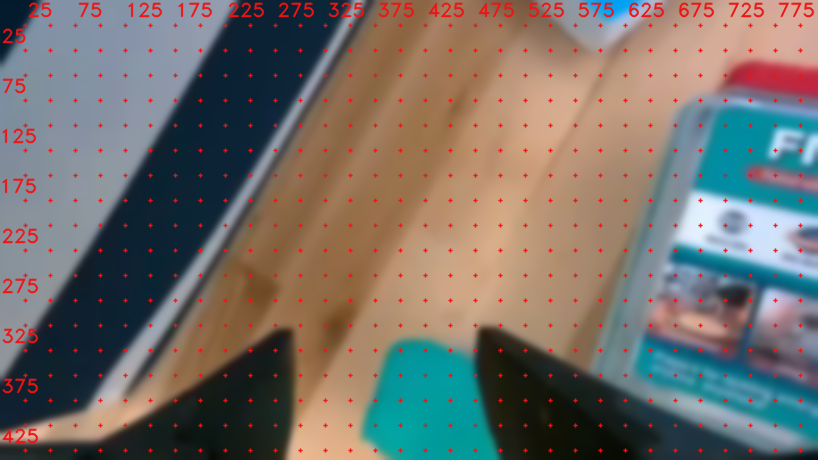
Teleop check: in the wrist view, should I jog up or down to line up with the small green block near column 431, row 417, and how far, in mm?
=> 61 mm down.
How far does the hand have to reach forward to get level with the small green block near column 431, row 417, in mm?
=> 58 mm.
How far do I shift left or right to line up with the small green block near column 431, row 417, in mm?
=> 22 mm right.
